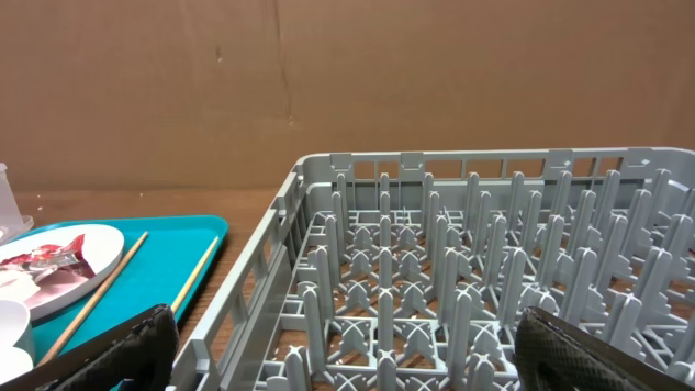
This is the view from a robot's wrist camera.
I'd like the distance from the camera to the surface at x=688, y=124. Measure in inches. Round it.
From the viewpoint of this photo, the surface at x=688, y=124 is 22 in away.

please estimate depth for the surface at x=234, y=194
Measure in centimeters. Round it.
The z-distance from the camera to the surface at x=234, y=194 is 63 cm.

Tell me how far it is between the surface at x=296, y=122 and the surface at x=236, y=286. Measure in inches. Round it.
The actual distance between the surface at x=296, y=122 and the surface at x=236, y=286 is close to 16 in.

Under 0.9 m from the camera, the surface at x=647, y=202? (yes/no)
Yes

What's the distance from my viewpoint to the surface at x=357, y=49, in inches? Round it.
The distance between the lens and the surface at x=357, y=49 is 21 in.

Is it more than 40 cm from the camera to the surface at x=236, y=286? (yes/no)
No

